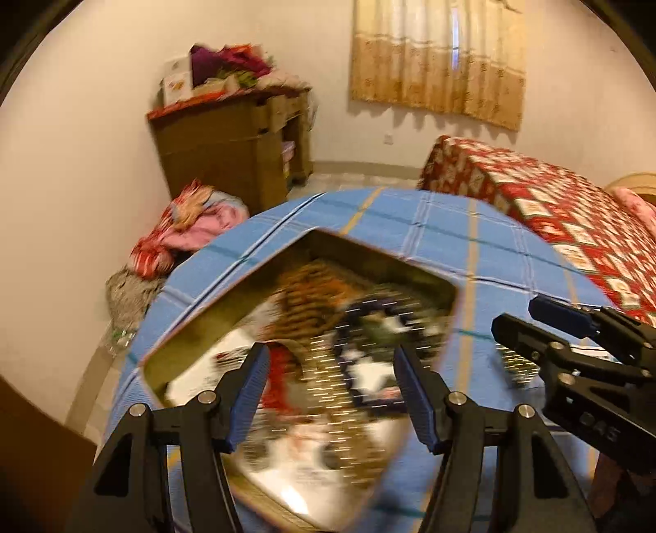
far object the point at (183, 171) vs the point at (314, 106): point at (314, 106)
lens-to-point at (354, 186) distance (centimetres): 189.1
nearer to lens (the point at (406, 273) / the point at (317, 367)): point at (317, 367)
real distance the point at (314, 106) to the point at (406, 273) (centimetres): 208.5
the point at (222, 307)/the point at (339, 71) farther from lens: point at (339, 71)
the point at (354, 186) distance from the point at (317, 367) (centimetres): 191.6
